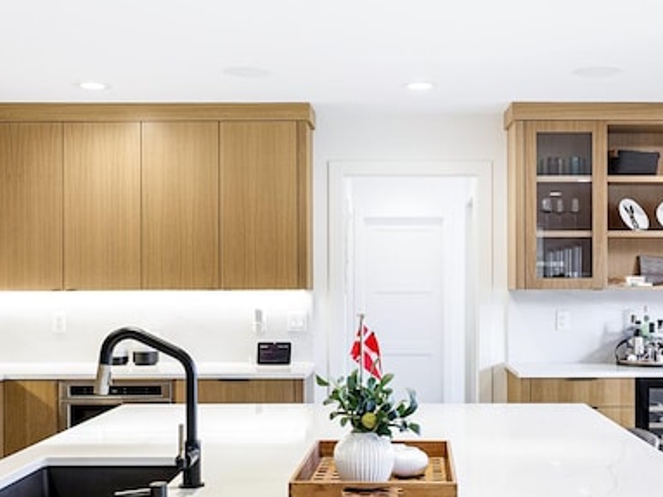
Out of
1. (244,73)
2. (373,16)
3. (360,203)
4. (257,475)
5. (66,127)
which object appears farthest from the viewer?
(360,203)

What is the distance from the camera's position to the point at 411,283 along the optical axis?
717 cm

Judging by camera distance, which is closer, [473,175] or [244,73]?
[244,73]

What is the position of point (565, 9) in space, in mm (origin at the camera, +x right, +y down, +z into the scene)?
(896, -915, 3206)

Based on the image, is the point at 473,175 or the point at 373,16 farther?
the point at 473,175

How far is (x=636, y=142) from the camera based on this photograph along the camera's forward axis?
5.07 m

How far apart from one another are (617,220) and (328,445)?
3324 mm

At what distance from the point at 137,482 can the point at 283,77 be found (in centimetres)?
255

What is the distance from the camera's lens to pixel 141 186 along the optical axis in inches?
197

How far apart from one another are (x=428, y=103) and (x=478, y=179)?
637 mm

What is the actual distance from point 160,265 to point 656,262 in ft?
9.83

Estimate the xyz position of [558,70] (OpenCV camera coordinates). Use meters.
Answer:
(1.11, -0.87, 4.10)

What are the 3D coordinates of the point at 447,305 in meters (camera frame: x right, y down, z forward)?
(0.99, 0.49, 7.14)

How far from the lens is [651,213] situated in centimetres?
504

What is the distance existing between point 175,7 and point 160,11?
82mm

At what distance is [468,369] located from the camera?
19.7 ft

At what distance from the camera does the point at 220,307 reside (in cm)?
523

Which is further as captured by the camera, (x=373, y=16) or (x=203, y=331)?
(x=203, y=331)

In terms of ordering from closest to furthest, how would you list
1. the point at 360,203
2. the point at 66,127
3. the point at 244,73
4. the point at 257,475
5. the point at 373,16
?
the point at 257,475 → the point at 373,16 → the point at 244,73 → the point at 66,127 → the point at 360,203

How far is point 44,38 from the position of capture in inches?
147

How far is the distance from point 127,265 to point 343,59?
6.15 feet

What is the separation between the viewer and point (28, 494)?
2.27m

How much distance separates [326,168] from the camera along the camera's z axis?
5273mm
